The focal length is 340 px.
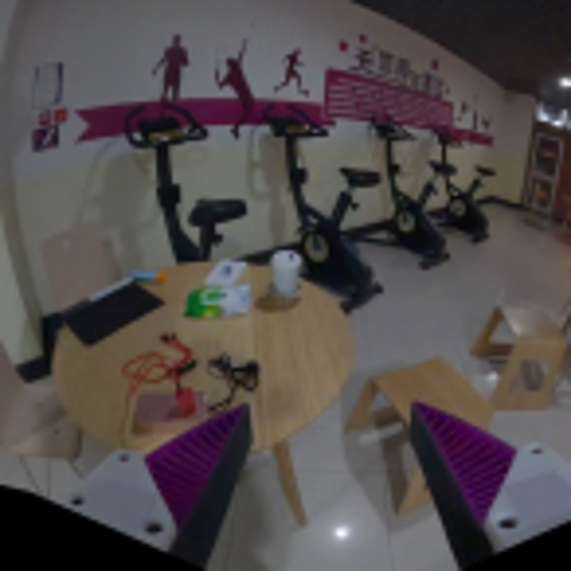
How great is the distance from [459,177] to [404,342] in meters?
4.186

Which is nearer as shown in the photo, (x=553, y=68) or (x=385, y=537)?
(x=385, y=537)

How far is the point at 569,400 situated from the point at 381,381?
1.487 m

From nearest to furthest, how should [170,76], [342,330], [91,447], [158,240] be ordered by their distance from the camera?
1. [342,330]
2. [91,447]
3. [170,76]
4. [158,240]

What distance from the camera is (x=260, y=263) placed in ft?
10.505

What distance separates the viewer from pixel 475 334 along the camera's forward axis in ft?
7.473

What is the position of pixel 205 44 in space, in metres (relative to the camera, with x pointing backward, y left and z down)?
(-2.012, 0.663, -1.754)

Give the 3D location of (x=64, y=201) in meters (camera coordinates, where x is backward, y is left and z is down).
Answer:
(-1.934, 1.554, -0.558)

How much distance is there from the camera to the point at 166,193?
1947 millimetres

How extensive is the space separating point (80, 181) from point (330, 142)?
2323 millimetres

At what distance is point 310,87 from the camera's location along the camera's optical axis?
2.738 metres

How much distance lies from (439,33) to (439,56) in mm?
687

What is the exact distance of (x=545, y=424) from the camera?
1405mm

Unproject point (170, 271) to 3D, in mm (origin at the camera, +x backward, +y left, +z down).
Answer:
(-1281, 452, -52)

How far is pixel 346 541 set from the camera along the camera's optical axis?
3.456ft

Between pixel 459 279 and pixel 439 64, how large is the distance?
308.1 cm

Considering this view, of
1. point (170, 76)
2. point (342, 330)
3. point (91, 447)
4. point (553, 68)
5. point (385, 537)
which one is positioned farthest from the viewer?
point (553, 68)

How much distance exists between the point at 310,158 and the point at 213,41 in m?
1.478

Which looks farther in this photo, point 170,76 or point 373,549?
point 170,76

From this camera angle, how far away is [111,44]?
1.604 m

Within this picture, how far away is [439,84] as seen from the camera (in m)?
3.793

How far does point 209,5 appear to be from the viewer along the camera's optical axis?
1.842 meters

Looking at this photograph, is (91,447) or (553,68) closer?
(91,447)
